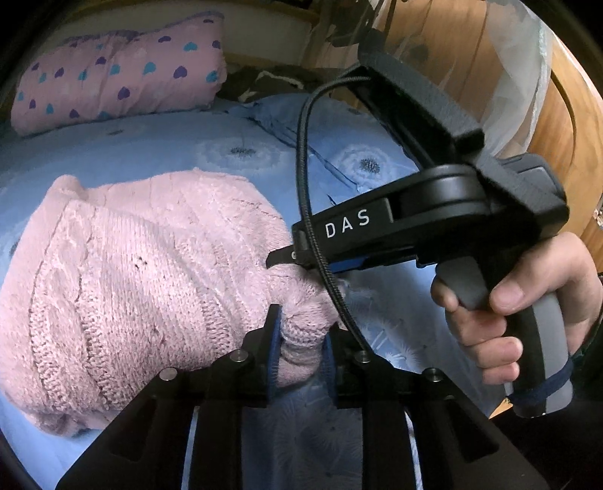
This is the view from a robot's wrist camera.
I'm trying to figure out if the point at 310,227 or the point at 383,288 is closer to the camera. Which?
[a] the point at 310,227 [b] the point at 383,288
a
the pink knitted sweater near 143,286 vs the blue bedsheet near 158,150, which is further away
[a] the blue bedsheet [b] the pink knitted sweater
a
Which has more distance from the camera: the point at 275,59 or the point at 296,202?
[a] the point at 275,59 [b] the point at 296,202
a
Which is nearer in depth, the point at 131,135 or the point at 314,437?
[a] the point at 131,135 [b] the point at 314,437
b
Say the depth of the point at 333,319.
[a] 85.5 cm [b] 42.5 cm [c] 21.1 cm [d] 10.5 cm
d
What's the distance between the pink knitted sweater near 143,286 and the blue bedsheet near 158,150?
[a] 13.1 cm [b] 21.7 cm [c] 7.9 cm [d] 36.1 cm
d
Straight-line distance, the point at 310,227 to the point at 333,319?
[a] 8.9 cm [b] 2.2 cm [c] 1.1 cm [d] 4.4 cm
d
